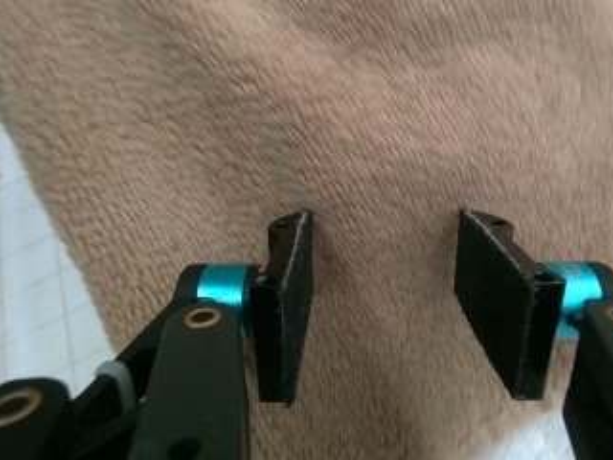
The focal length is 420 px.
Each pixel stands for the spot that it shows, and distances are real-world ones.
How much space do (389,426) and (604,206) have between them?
10.4 centimetres

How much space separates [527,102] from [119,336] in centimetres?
14.6

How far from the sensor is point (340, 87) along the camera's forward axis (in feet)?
0.415

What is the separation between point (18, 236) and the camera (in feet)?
0.596

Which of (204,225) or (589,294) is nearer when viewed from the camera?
(589,294)

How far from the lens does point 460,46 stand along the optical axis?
143mm

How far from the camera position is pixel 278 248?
0.088m

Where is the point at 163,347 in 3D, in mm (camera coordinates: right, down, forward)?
(-21, 17, 63)

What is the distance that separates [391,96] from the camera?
0.131 metres

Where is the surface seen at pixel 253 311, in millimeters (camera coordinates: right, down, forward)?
(-9, 14, 75)

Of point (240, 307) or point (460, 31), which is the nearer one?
point (240, 307)

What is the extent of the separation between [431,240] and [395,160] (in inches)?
1.04

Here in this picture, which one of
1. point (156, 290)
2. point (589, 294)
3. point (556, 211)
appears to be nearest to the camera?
point (589, 294)

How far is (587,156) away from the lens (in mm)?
139

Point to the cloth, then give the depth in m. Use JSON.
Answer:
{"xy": [368, 115], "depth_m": 0.125}

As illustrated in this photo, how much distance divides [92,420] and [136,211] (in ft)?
0.198

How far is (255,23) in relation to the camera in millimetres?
127

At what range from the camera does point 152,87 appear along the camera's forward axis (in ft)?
0.397
